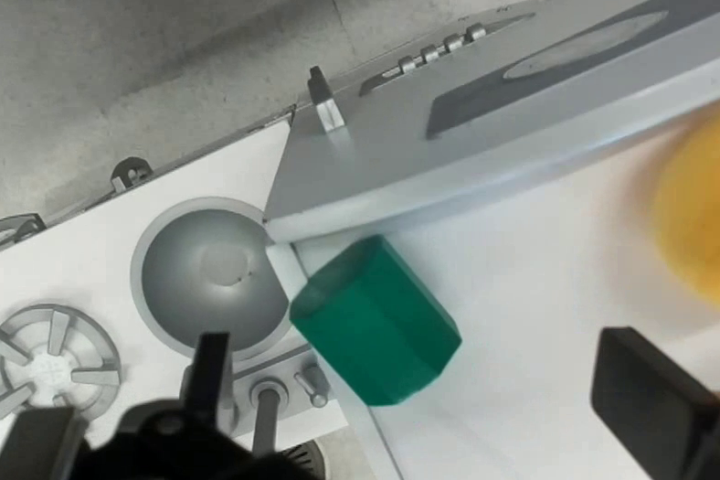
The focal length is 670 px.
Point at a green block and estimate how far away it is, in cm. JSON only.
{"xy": [374, 325], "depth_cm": 19.7}
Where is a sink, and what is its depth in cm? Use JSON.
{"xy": [210, 273], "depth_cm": 65.3}
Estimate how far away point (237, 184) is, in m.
0.60
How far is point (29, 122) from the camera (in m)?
1.04
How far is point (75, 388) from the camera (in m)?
0.68
